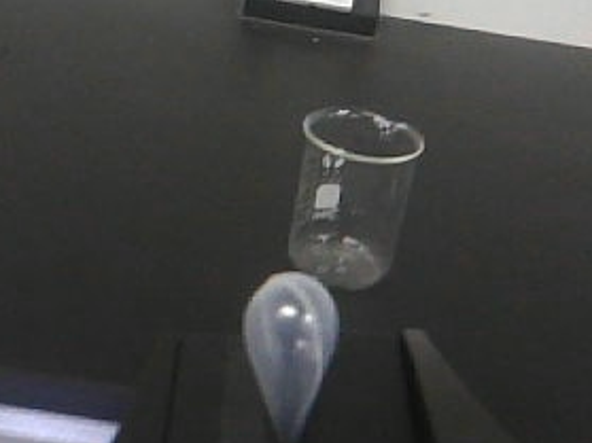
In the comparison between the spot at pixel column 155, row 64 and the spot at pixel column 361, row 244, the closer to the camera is the spot at pixel column 361, row 244.
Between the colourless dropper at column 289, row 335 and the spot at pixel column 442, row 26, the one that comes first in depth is the colourless dropper at column 289, row 335.
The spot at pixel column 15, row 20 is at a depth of 1012 mm.
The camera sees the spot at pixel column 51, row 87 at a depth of 883 mm.
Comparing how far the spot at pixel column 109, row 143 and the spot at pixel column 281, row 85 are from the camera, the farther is the spot at pixel column 281, row 85.
